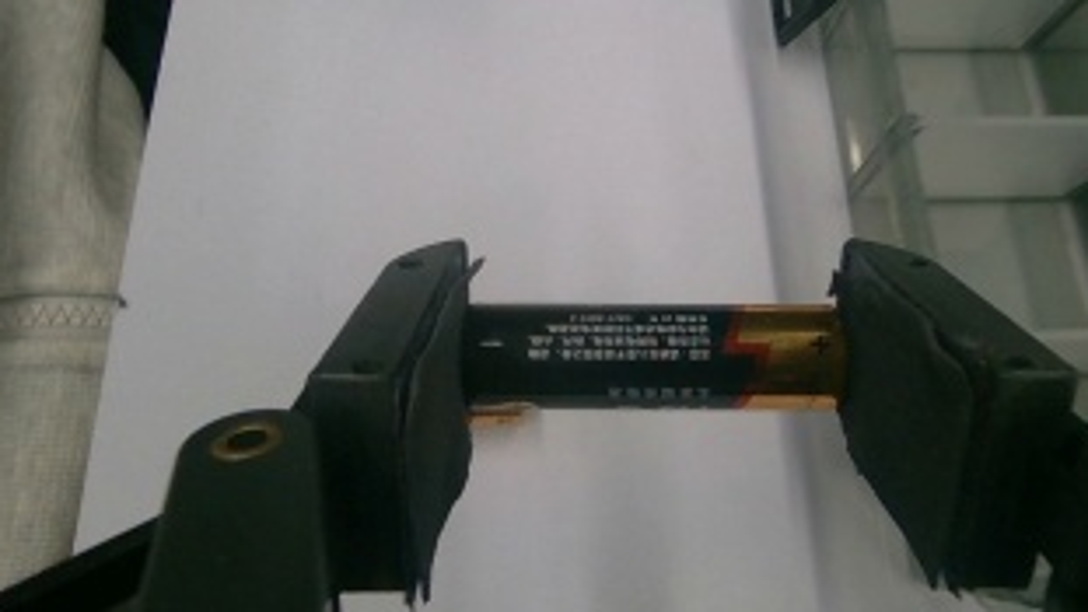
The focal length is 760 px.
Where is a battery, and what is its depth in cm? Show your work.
Location: (641, 354)
Endpoints: (654, 305), (654, 407)
Span in the image = 407 − 305 = 102 px
True span ≈ 1.2 cm
Depth = focal length × true span / span in the image = 760 × 1.2 / 102 = 8.9 cm
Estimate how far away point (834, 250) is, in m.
0.20
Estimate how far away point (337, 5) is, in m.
0.22
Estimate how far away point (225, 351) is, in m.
0.18
